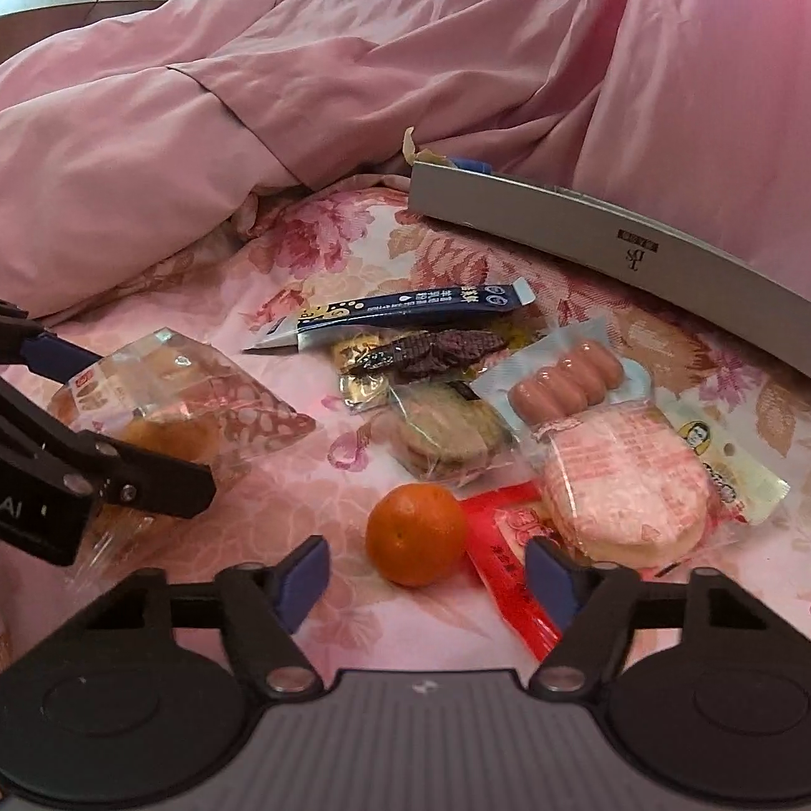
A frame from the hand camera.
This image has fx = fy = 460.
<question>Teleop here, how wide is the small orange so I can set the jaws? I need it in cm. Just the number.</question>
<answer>3.5</answer>
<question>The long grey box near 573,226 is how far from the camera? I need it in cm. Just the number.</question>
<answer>23.2</answer>
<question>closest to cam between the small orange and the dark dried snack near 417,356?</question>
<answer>small orange</answer>
